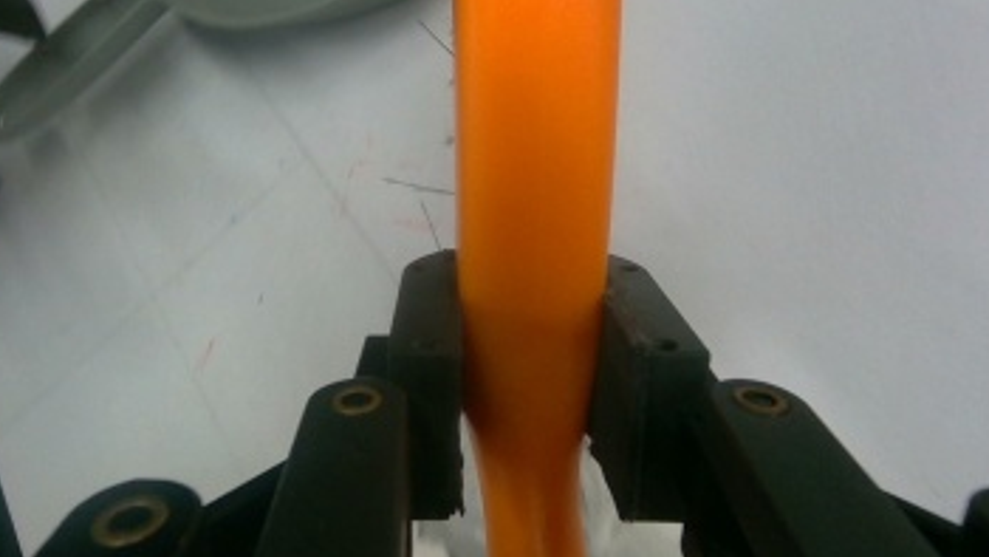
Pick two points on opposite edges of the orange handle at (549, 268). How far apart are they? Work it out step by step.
Real size ≈ 2.0 cm
Endpoints: (462, 268), (603, 268)
Size in the image = 603 - 462 = 141 px
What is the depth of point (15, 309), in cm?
29.1
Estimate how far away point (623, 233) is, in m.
0.21
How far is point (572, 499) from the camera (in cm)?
9.6
